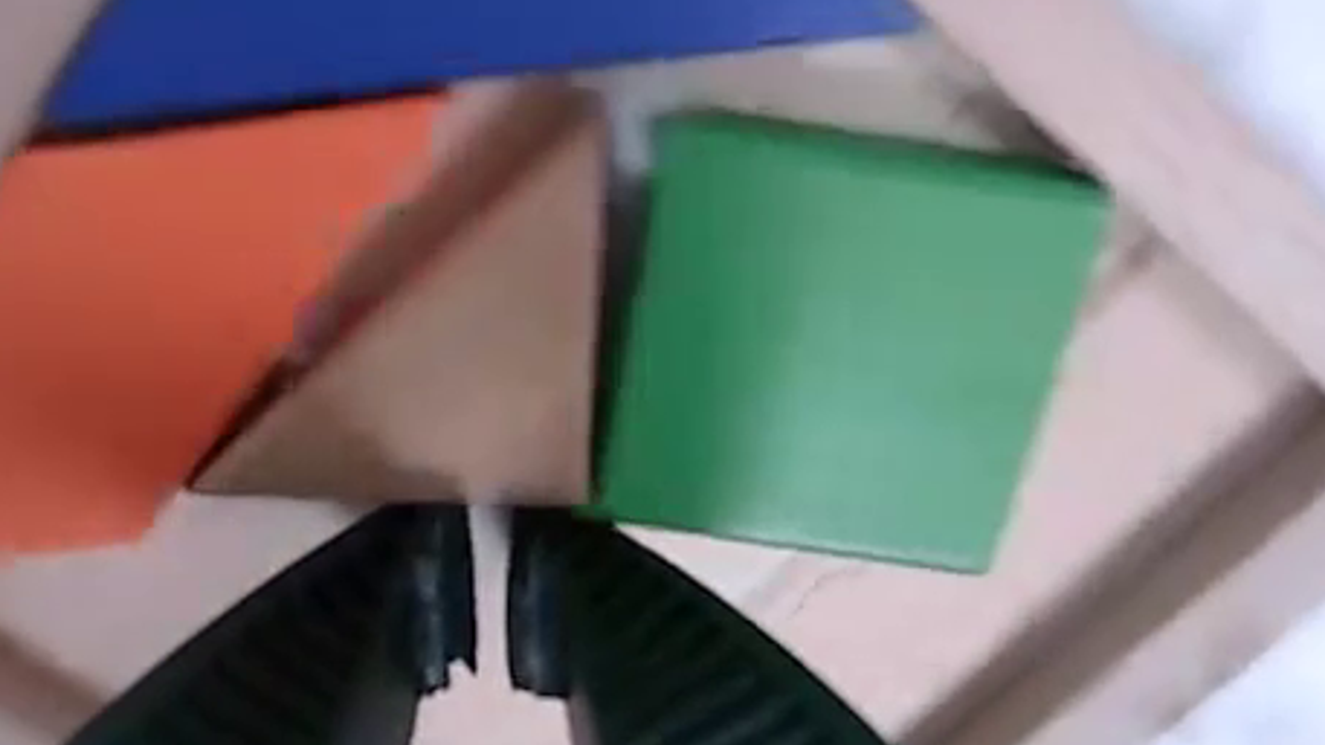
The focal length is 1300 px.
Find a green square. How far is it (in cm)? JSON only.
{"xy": [845, 346], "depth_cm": 11.3}
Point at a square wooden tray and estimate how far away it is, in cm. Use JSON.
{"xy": [1222, 323], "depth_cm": 11.6}
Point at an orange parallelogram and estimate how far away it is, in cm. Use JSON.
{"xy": [94, 346], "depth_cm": 11.1}
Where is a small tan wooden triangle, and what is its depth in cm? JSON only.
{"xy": [453, 375], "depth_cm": 11.6}
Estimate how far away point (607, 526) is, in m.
0.121
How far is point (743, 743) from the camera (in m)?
0.093
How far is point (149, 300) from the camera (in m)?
0.109
